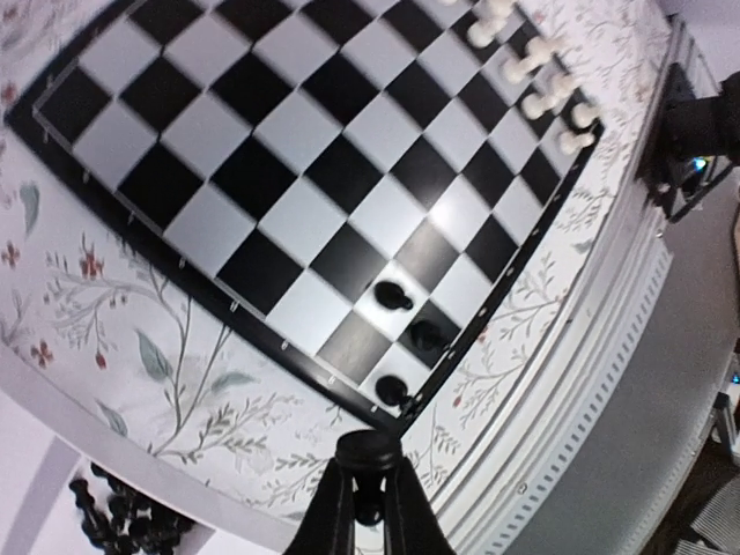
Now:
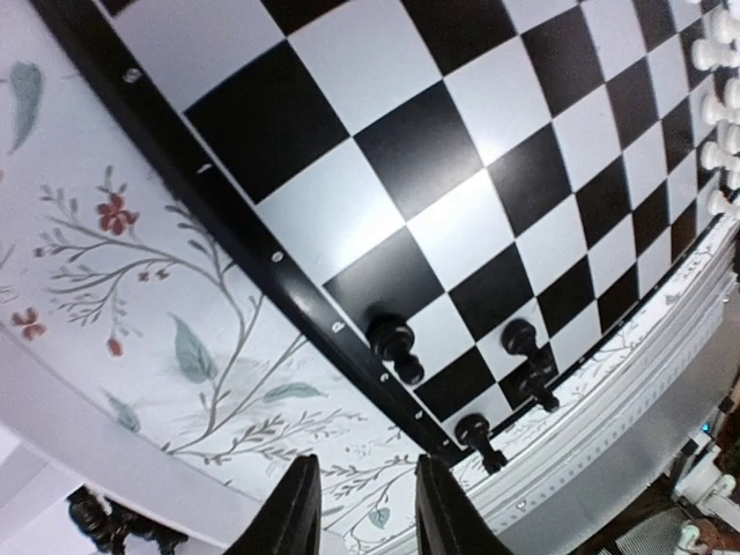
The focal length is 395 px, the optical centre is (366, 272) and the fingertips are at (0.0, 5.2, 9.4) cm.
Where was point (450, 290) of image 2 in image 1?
[310, 265]
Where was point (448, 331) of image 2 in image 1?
[324, 299]
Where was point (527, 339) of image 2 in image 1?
[401, 295]
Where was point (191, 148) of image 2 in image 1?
[122, 209]
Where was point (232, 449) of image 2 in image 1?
[201, 444]
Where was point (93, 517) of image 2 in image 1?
[99, 525]
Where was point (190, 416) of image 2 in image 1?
[162, 414]
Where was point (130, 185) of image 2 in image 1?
[96, 243]
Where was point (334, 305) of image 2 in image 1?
[228, 290]
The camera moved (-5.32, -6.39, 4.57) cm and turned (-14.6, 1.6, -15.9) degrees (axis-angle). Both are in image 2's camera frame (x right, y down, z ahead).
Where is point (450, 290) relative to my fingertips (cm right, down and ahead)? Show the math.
In image 1: (310, 265)
Lens distortion: small
Corrected for the turn = (310, 265) rotated by (14.6, -1.6, 15.9) degrees = (315, 145)
Parallax in y = 145 - 290 = -145 px
Pixels from centre = 145 - 272 = -127 px
Depth = (focal length × move down - pixels from centre × move ahead) / parallax = (395 × (-6.39) - (-127) × 4.57) / (-145) = (-2524.05 - (-580.39)) / (-145) = -1943.66 / (-145) = 13.4 cm
Right of the camera = (x - centre x) × depth / focal length = (450 - 366) × 13.4 / 395 = 2.8 cm
Down from the camera = (y - centre y) × depth / focal length = (290 - 272) × 13.4 / 395 = 0.6 cm
Offset = (right, down, depth) - fingertips = (2.8, 0.6, 13.4) - (0.0, 5.2, 9.4) = (2.8, -4.6, 4.0) cm
Would closing now pinch that exact spot? no
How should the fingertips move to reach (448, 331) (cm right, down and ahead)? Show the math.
In image 1: (324, 299)
Lens distortion: small
Corrected for the turn = (324, 299) rotated by (14.6, -1.6, 15.9) degrees = (320, 184)
Parallax in y = 184 - 331 = -147 px
Pixels from centre = 184 - 272 = -88 px
Depth = (focal length × move down - pixels from centre × move ahead) / parallax = (395 × (-6.39) - (-88) × 4.57) / (-147) = (-2524.05 - (-402.16)) / (-147) = -2121.89 / (-147) = 14.4 cm
Right of the camera = (x - centre x) × depth / focal length = (448 - 366) × 14.4 / 395 = 3.0 cm
Down from the camera = (y - centre y) × depth / focal length = (331 - 272) × 14.4 / 395 = 2.2 cm
Offset = (right, down, depth) - fingertips = (3.0, 2.2, 14.4) - (0.0, 5.2, 9.4) = (3.0, -3.0, 5.0) cm
Would closing now pinch that exact spot? no
